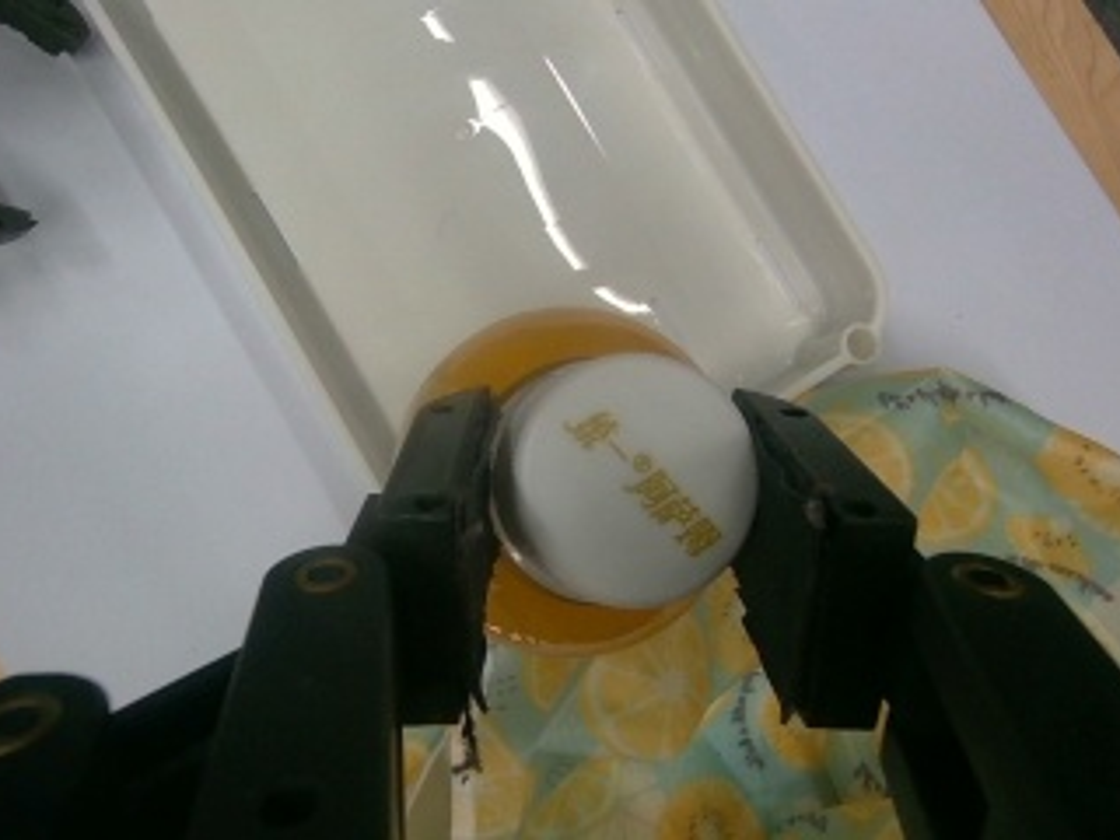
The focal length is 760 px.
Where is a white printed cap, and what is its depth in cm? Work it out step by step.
Pixel: (628, 477)
Edge pixels: (493, 472), (755, 486)
Apparent size = √((755 − 493)² + (486 − 472)²) = 262 px
True size ≈ 3.2 cm
Depth = focal length × true size / apparent size = 760 × 3.2 / 262 = 9.3 cm
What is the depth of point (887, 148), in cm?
33.8
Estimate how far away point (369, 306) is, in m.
0.30
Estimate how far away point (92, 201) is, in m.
0.29
